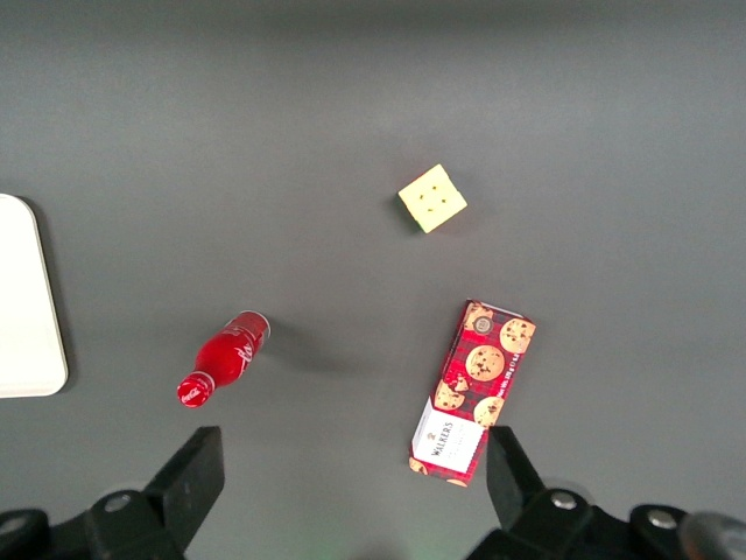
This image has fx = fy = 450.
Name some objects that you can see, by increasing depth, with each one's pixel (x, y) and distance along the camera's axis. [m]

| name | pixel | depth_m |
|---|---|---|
| red soda bottle | [224, 358] | 0.468 |
| yellow sponge | [431, 200] | 0.506 |
| red cookie box | [490, 343] | 0.558 |
| white plastic tray | [33, 363] | 0.598 |

